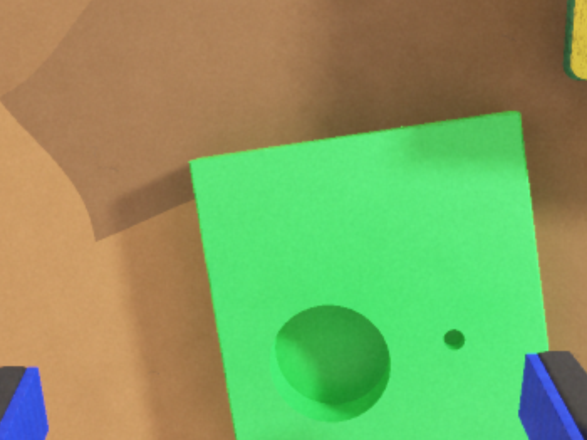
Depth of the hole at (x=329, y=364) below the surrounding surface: 11 mm
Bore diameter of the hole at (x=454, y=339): 5 mm
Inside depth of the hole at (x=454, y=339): 4 mm
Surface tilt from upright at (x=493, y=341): 90 deg
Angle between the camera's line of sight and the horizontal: 80 deg
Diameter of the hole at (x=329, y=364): 27 mm
